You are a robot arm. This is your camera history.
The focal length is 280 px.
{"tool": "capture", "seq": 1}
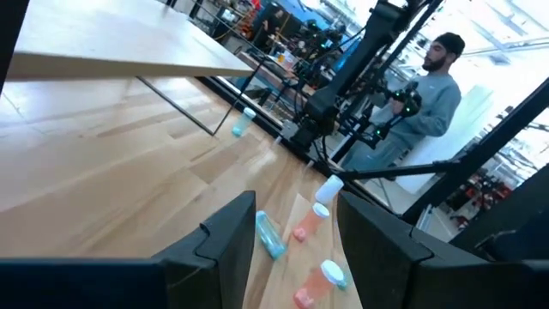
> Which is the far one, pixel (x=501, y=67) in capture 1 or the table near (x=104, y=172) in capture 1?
Pixel (x=501, y=67) in capture 1.
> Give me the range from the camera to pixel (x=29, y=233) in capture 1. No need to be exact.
0.2m.
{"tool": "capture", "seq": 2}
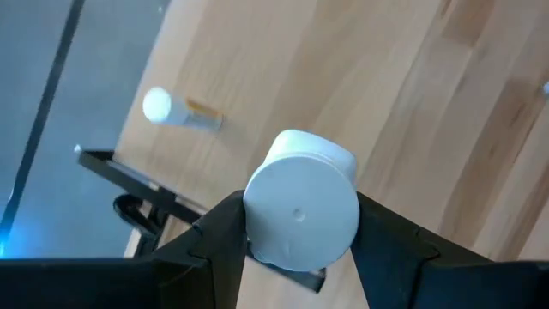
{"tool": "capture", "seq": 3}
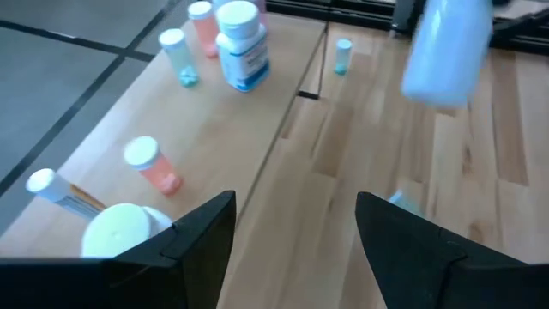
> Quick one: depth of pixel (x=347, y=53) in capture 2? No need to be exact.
0.2m.
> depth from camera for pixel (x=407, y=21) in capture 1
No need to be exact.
0.6m.
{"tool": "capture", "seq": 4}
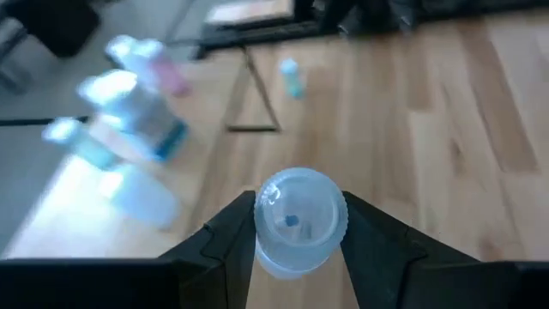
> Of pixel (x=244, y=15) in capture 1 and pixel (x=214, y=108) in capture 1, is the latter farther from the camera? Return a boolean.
False
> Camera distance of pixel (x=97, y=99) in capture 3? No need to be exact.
1.7m.
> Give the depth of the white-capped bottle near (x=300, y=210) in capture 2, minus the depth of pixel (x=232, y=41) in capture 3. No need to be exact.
-0.2m.
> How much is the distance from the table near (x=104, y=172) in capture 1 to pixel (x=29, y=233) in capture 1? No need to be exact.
0.1m.
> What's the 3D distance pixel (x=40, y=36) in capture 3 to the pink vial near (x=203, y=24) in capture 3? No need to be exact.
2.5m.
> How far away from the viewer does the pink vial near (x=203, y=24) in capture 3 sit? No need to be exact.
0.3m.
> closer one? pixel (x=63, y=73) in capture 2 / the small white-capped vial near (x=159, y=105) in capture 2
The small white-capped vial near (x=159, y=105) in capture 2.
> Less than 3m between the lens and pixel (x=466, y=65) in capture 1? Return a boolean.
False
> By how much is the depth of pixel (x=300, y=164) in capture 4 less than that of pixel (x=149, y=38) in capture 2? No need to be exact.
0.9m.
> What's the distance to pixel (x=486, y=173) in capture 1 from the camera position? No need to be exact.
3.9m.
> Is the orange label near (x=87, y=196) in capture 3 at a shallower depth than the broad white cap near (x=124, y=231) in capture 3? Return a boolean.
False
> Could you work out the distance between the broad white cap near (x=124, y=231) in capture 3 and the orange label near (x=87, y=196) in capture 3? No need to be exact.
0.1m.
